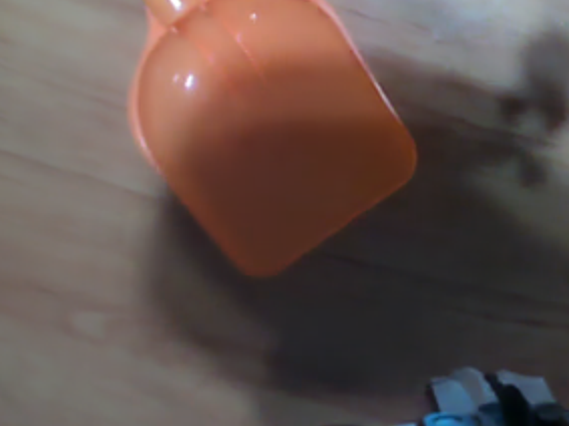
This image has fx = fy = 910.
<question>Please determine how far apart the surface at 312,107 and the surface at 409,376 are. In inches, please. A rough figure will do.</question>
<answer>6 inches</answer>
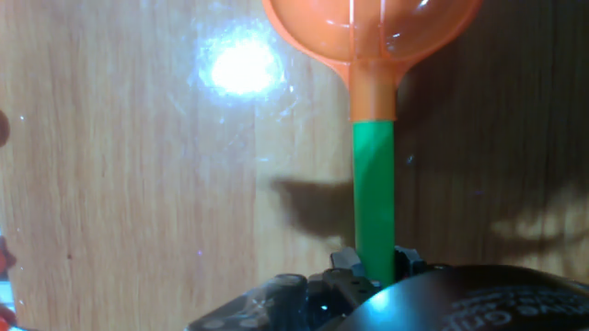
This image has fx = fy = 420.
<question>Please determine how far apart the surface at 296,107 and the surface at 569,113 are. In inches, please. A rough figure will do.</question>
<answer>6 inches</answer>
